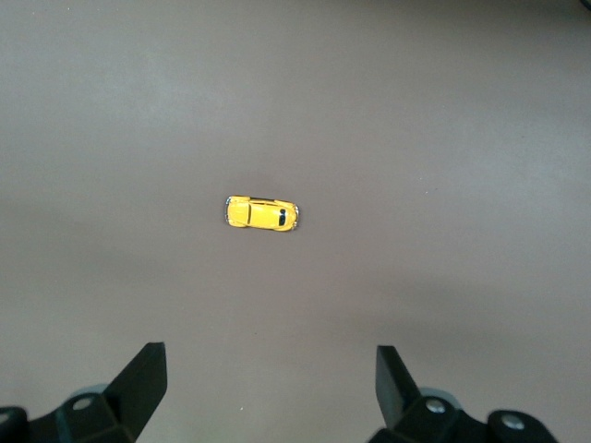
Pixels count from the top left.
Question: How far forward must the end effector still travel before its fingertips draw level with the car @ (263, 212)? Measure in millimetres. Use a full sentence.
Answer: The fingertips would draw level with the car @ (263, 212) after a forward move of 375 mm.

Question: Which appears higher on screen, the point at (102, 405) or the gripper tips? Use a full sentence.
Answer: The gripper tips are higher in the picture.

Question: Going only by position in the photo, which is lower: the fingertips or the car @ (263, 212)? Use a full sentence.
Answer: The fingertips are lower in the photo.

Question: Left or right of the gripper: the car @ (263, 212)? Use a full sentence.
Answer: To center on the car @ (263, 212), the arm must translate left.

